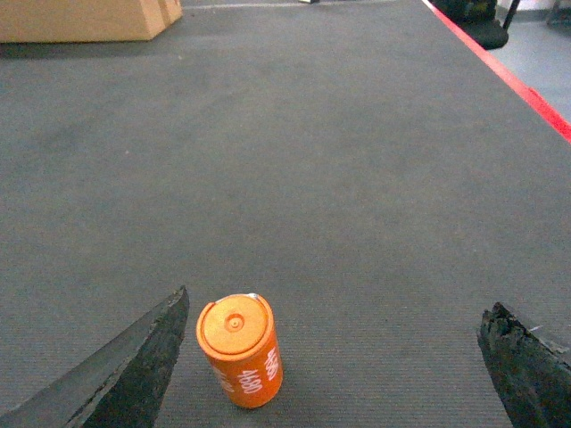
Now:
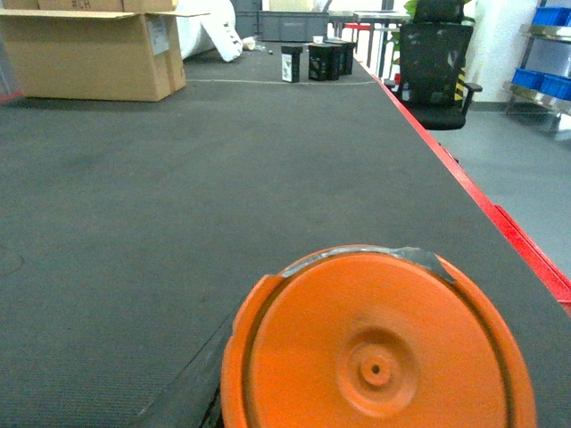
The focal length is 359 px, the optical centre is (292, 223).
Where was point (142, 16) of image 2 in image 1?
out of view
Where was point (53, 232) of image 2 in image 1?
[30, 257]
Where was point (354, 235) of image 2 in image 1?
[449, 244]
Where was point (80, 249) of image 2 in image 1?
[68, 286]
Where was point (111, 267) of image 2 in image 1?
[114, 319]
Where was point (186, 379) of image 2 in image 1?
on the gripper
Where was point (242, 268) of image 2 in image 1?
[301, 315]
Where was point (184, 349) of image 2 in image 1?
out of view
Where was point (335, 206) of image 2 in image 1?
[410, 192]
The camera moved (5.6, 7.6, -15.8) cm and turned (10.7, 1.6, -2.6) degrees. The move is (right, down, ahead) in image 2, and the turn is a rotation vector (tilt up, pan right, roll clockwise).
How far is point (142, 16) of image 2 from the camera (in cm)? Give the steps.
Match in image 1: out of view, so can't triangulate
Depth by eye ≈ 99.8 cm
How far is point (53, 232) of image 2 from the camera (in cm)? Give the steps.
Match in image 1: (30, 257)
Lens distortion: small
Corrected for the turn = (30, 257) rotated by (-10.7, -1.6, 2.6) degrees = (2, 315)
Shift in y = 315 − 232 = 83 px
Pixels from centre = 315 − 223 = 92 px
Depth = (focal length × move down − pixels from centre × move ahead) ÷ shift = (359 × 7.6 − 92 × (-15.8)) ÷ 83 = (2728.4 − (-1453.6)) ÷ 83 = 4182 ÷ 83 = 50.4 cm
